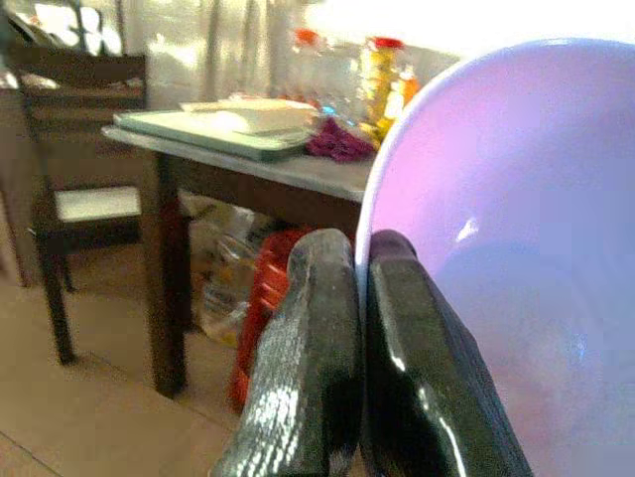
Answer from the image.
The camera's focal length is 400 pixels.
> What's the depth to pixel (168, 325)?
~991mm
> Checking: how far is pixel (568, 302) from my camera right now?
~139mm
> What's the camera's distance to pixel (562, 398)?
~135mm
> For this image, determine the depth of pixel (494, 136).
~120mm
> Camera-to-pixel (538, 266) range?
~139mm
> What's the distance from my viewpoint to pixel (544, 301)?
~138mm
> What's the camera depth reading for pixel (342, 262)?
~77mm
